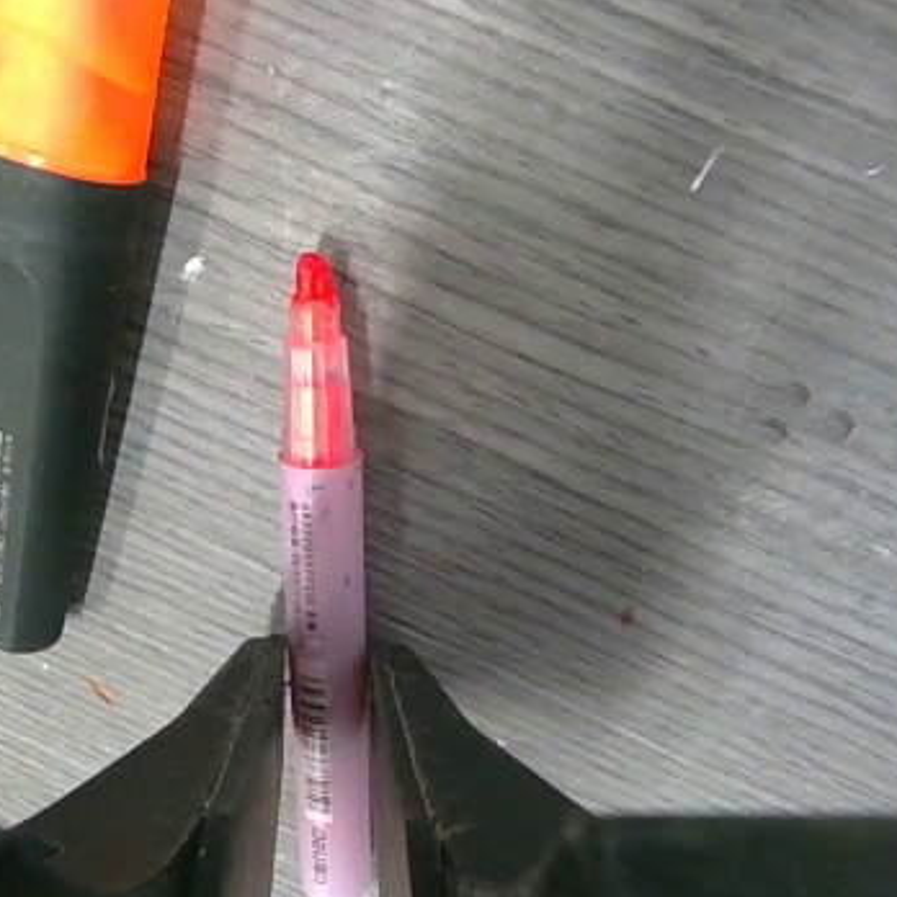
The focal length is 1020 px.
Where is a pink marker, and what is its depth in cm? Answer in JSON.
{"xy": [320, 460], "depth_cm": 12.9}
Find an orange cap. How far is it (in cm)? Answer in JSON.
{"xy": [47, 1], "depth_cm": 10.5}
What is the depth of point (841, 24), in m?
0.103
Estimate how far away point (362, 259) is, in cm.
12.5
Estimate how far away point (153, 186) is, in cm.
12.8
